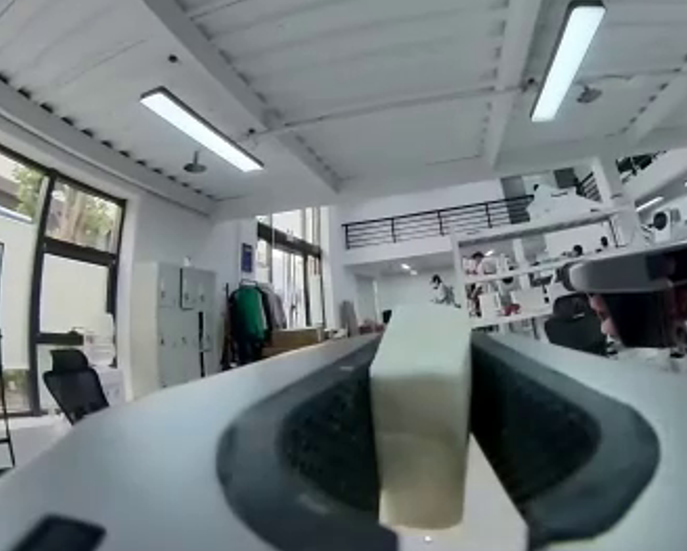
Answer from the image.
Which is farther out, the point at (623, 11) or the point at (476, 124)?
=> the point at (476, 124)
Can you estimate how far the point at (432, 7) is from the point at (371, 170)?
=> approx. 2.41 m
how far is it the point at (623, 11) to the point at (137, 306)
=> approx. 4.94 m
which of the point at (233, 13) and the point at (212, 373) does the camera see from farther away
=> the point at (212, 373)
is the point at (432, 7) behind the point at (371, 170) depth-wise
=> no
Could you estimate how far the point at (137, 306) is from the camera?
=> approx. 3.23 m
